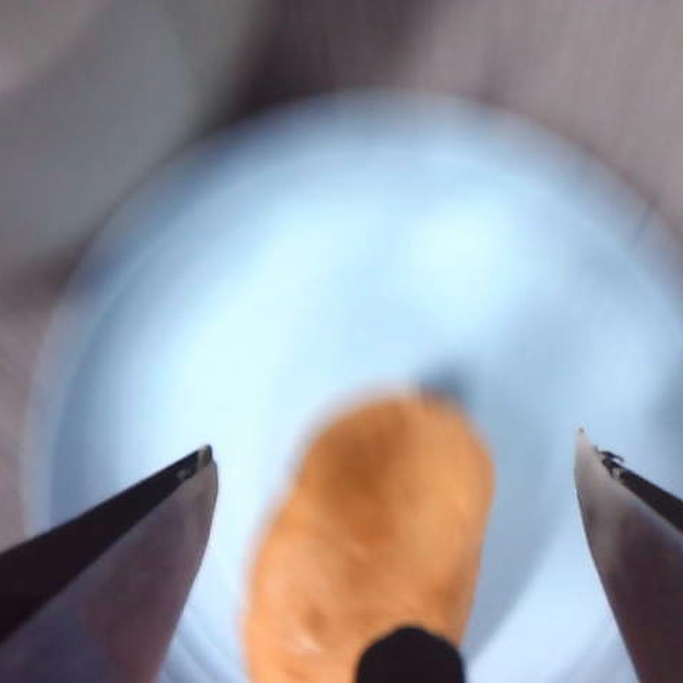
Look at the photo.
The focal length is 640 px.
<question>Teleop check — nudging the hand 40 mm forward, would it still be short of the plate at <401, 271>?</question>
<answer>Yes.</answer>
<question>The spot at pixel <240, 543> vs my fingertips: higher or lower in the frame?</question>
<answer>Lower.</answer>
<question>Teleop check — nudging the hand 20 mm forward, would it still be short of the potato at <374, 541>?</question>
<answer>No.</answer>
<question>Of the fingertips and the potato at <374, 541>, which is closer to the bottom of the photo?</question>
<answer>The potato at <374, 541>.</answer>
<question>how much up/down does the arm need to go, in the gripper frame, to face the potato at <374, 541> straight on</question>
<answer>27 mm down.</answer>
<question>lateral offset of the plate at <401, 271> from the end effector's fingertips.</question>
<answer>1 mm right.</answer>
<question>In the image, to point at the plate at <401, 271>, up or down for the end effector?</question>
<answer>Up.</answer>
